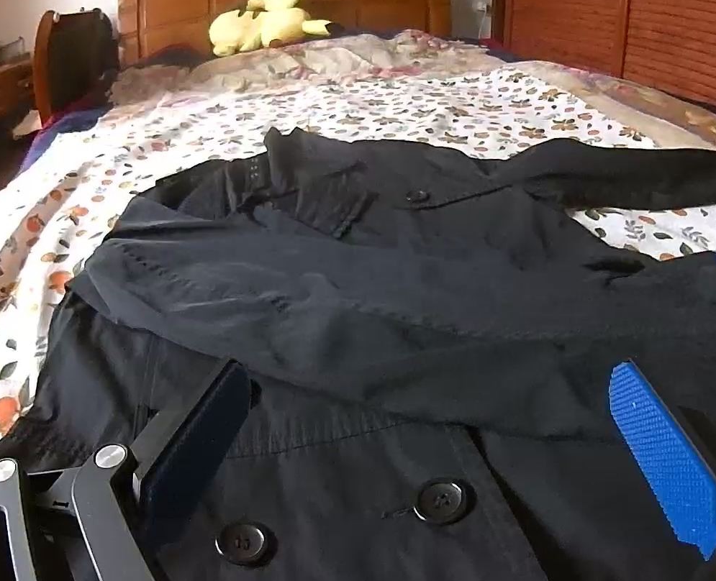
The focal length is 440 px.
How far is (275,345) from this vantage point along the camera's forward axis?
0.272 metres

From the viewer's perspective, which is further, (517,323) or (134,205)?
(134,205)

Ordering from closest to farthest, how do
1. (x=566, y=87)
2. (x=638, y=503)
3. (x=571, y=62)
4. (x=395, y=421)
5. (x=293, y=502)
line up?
1. (x=638, y=503)
2. (x=293, y=502)
3. (x=395, y=421)
4. (x=566, y=87)
5. (x=571, y=62)

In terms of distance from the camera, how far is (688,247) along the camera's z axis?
35.4 cm

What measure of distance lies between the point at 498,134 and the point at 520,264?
0.421 meters

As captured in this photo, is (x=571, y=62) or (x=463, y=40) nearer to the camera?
(x=571, y=62)

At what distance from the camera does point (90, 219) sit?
1.625ft

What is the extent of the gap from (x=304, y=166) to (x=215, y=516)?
0.448m

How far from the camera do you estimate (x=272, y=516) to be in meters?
0.189

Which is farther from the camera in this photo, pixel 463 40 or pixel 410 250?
pixel 463 40

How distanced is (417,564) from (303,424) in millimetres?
99

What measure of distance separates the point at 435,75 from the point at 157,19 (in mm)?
1292

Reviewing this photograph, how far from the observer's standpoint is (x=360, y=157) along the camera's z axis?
535 millimetres

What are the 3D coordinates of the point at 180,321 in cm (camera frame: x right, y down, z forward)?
(-13.0, 2.5, 30.7)

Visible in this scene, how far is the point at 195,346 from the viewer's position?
28.5 centimetres

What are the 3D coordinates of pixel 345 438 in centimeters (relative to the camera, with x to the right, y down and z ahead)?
(-0.8, 7.7, 22.1)

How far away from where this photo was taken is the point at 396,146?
1.797ft

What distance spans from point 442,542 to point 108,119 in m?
1.287

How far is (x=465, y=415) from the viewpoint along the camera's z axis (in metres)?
0.213

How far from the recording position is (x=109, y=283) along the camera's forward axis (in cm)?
32.8

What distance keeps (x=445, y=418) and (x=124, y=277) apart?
0.278 m

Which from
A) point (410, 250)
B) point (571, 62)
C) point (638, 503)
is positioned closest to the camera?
point (638, 503)

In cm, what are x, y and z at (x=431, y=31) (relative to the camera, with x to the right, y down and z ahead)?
(30.6, -118.6, 176.4)
